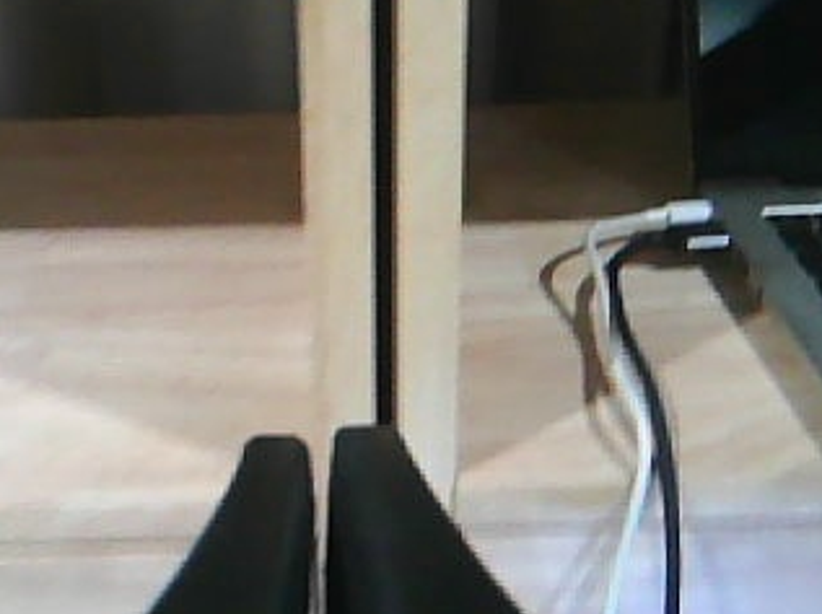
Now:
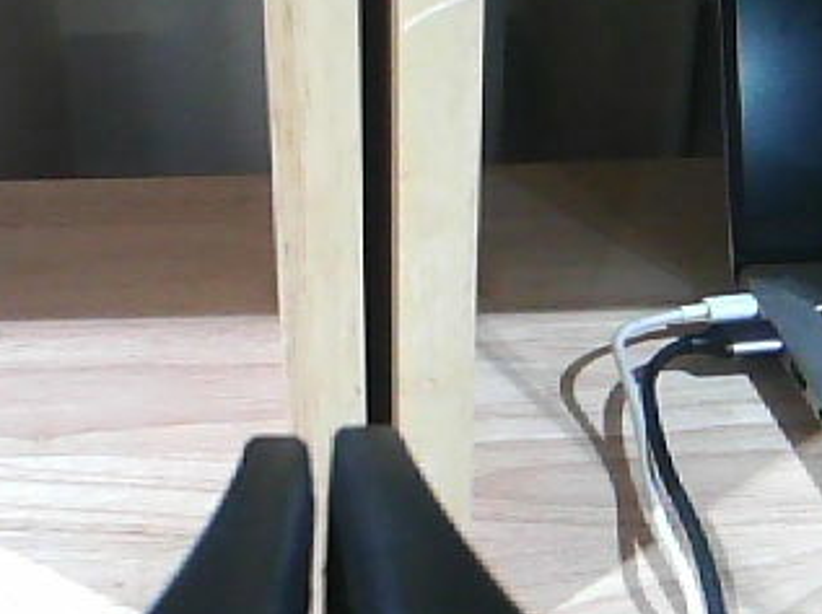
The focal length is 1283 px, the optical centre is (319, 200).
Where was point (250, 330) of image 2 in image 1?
[274, 236]
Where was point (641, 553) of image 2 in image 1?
[602, 399]
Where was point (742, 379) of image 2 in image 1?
[696, 270]
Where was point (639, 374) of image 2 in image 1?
[606, 266]
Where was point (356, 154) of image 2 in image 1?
[366, 36]
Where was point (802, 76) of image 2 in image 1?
[754, 15]
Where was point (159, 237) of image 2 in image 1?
[189, 164]
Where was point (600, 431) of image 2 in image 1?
[571, 310]
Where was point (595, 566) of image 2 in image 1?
[562, 408]
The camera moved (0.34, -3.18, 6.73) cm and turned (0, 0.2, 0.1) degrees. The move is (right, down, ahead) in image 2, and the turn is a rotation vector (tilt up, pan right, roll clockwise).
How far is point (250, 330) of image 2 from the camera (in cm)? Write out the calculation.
In image 1: (274, 236)
Lens distortion: small
Without the rotation = (274, 236) rotated by (0, -0.2, -0.1) degrees = (270, 236)
Disparity in y = 236 - 330 = -94 px
Pixels from centre = 236 - 200 = 36 px
Depth = (focal length * move down - pixels from centre * move ahead) / disparity = (1283 * (-3.18) - 36 * 6.73) / (-94) = (-4079.94 - 242.28) / (-94) = -4322.22 / (-94) = 46.0 cm
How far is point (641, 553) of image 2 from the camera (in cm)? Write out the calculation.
In image 1: (602, 399)
Lens distortion: small
Without the rotation = (602, 399) rotated by (0, -0.2, -0.1) degrees = (598, 398)
Disparity in y = 398 - 553 = -155 px
Pixels from centre = 398 - 200 = 198 px
Depth = (focal length * move down - pixels from centre * move ahead) / disparity = (1283 * (-3.18) - 198 * 6.73) / (-155) = (-4079.94 - 1332.54) / (-155) = -5412.48 / (-155) = 34.9 cm
